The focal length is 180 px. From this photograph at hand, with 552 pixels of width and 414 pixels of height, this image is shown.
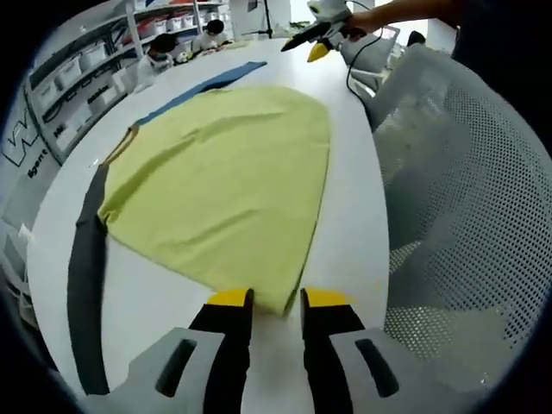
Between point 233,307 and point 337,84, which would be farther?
point 337,84

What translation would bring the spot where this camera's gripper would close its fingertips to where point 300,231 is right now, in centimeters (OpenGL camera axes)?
(1.9, 3.0, -2.0)

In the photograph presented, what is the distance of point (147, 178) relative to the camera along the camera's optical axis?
188 millimetres

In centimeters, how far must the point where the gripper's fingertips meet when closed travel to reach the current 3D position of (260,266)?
1.4

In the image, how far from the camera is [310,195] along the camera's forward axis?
0.163 m

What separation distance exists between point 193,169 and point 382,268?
0.214 m

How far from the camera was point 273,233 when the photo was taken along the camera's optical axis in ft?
0.475

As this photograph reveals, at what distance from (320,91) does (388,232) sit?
28.9 centimetres

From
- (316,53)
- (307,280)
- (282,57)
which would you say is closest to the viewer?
(307,280)

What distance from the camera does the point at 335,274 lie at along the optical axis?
125 mm

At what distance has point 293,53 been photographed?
567 millimetres

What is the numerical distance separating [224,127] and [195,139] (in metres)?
0.045

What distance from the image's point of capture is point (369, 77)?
678 millimetres

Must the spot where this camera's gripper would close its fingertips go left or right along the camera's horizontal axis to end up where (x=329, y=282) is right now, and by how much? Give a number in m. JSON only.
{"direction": "right", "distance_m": 0.039}

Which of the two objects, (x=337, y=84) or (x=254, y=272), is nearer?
(x=254, y=272)

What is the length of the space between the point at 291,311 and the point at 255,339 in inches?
1.30

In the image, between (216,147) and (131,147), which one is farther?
(131,147)

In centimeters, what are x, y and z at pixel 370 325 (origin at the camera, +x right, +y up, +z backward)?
(6.6, -8.7, -10.1)

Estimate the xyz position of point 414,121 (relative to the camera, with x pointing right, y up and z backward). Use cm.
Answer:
(19.5, 12.3, -19.0)

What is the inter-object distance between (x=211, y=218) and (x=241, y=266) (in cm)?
5.3

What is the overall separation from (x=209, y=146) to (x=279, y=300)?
0.639ft

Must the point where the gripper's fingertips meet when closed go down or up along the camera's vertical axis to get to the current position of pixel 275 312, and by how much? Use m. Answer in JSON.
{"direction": "down", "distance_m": 0.023}

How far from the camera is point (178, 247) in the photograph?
140 mm

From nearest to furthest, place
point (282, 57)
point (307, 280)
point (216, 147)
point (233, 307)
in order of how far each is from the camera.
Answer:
point (233, 307), point (307, 280), point (216, 147), point (282, 57)

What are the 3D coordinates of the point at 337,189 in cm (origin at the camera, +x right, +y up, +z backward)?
(5.5, 1.6, -16.7)

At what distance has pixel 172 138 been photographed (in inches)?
9.26

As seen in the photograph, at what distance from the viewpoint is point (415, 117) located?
188 millimetres
